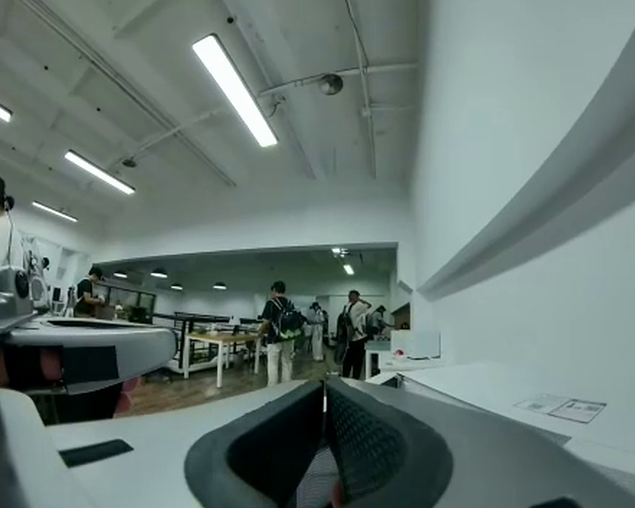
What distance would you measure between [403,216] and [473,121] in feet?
6.530

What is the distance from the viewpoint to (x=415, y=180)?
6.827 feet

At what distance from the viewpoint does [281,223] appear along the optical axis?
10.287ft

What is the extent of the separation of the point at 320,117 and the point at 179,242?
3.220 meters

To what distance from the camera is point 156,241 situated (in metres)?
3.894

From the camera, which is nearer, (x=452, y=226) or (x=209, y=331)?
(x=452, y=226)

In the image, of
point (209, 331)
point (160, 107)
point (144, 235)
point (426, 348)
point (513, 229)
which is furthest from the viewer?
point (144, 235)

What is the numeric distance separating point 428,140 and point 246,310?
4.655 metres

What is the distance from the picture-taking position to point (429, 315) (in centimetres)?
217.9

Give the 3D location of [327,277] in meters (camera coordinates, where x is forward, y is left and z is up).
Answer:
(4.856, -0.225, -0.518)

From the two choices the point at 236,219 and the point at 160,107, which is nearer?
the point at 160,107

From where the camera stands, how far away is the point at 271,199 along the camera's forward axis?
3.317 meters

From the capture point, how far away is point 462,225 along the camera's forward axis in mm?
958

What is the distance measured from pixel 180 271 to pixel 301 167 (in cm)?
416.0

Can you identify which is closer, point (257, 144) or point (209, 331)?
point (257, 144)

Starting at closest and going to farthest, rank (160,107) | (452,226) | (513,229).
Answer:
(513,229), (452,226), (160,107)

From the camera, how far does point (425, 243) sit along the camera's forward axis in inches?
71.84

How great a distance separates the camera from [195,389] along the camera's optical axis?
240.5 centimetres

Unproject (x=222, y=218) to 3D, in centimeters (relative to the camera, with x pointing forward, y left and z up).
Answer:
(350.9, 159.5, 61.7)

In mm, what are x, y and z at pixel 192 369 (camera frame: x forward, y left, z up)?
(3039, 2092, -1863)

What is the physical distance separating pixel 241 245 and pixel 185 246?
125.9 centimetres

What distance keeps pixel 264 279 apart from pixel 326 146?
10.852 feet

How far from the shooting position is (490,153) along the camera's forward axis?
0.631 meters
